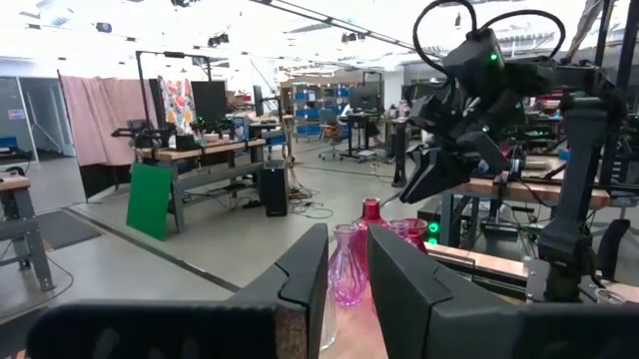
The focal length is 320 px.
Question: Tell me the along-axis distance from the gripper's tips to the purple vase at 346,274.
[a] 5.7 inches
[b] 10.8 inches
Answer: b

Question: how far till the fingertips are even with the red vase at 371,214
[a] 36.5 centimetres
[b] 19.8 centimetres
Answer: a

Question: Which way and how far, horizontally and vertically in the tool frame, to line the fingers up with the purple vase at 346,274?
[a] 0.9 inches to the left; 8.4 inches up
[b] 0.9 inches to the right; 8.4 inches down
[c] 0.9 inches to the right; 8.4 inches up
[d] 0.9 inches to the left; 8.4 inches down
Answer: b

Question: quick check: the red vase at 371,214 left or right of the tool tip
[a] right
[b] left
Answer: a

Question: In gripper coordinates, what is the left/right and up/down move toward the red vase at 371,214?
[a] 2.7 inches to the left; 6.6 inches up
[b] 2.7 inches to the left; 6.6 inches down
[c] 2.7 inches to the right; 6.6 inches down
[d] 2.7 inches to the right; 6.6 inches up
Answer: c

